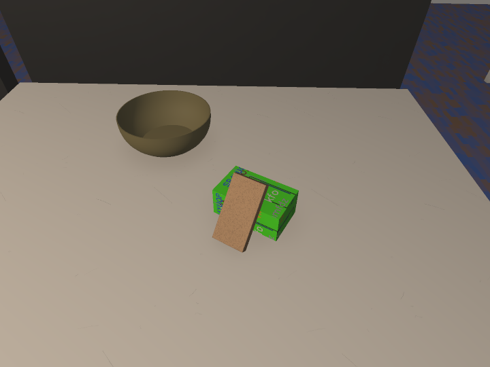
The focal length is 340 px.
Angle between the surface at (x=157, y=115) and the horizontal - 52 deg
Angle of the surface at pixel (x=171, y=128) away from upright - 89 deg
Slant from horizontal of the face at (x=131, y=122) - 63 deg
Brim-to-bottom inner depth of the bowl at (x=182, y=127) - 6 centimeters
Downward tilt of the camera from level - 43 deg
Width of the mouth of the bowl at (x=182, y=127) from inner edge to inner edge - 17 centimeters
